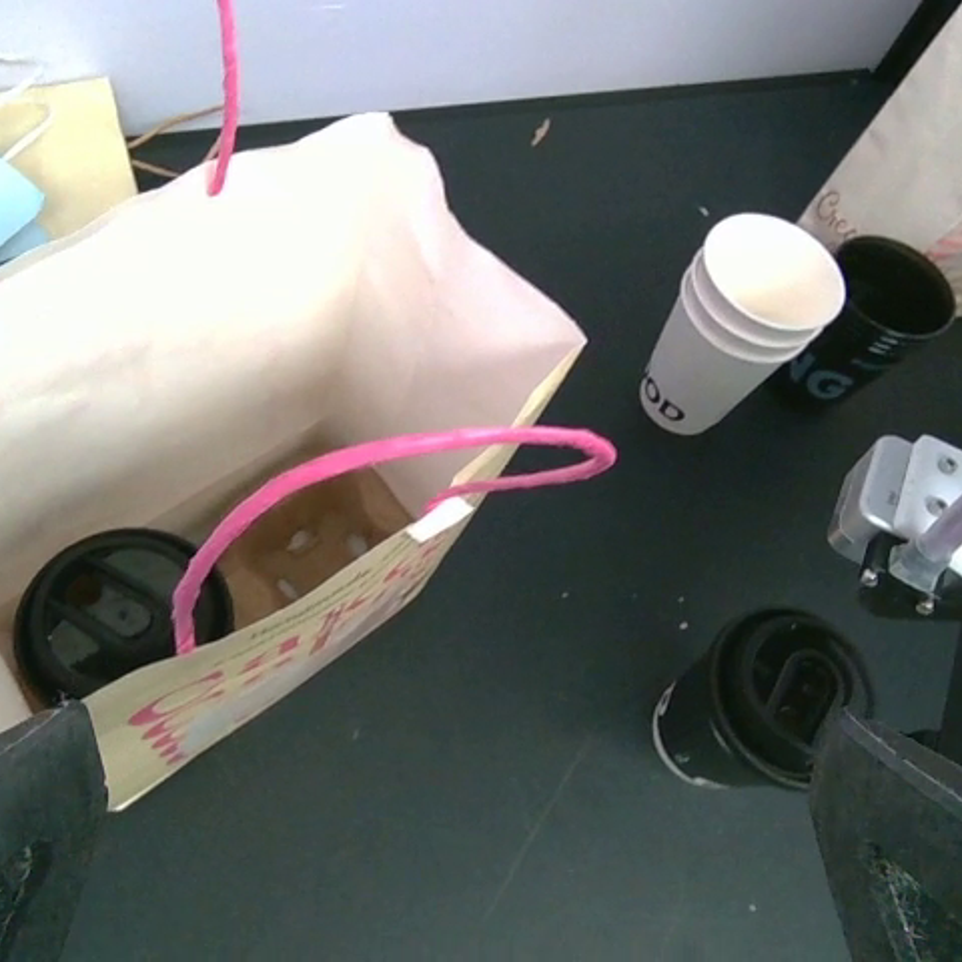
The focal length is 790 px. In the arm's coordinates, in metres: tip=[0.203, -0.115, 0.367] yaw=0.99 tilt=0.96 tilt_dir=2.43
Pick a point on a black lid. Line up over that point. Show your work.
Black lid: pixel (784, 670)
Going straight down, the gripper lands at: (342, 880)
Gap right in the picture ≈ 0.196 m
Gap up in the picture ≈ 0.087 m
Picture right, in the arm's axes = (cos(yaw), sin(yaw)) = (cos(0.99), sin(0.99)) = (0.549, 0.836)
Picture up, in the arm's axes = (-sin(yaw), cos(yaw)) = (-0.836, 0.549)
Move = gap right × picture right + gap up × picture up = 0.196 × (0.549, 0.836) + 0.087 × (-0.836, 0.549) = (0.035, 0.212) m
Target = tip + move = (0.203, -0.115) + (0.035, 0.212) = (0.238, 0.097) m
Length of the move = √(0.035² + 0.212²) = 0.215 m
Lined up already (within 0.02 m)? 0.215 ≥ 0.02, so no
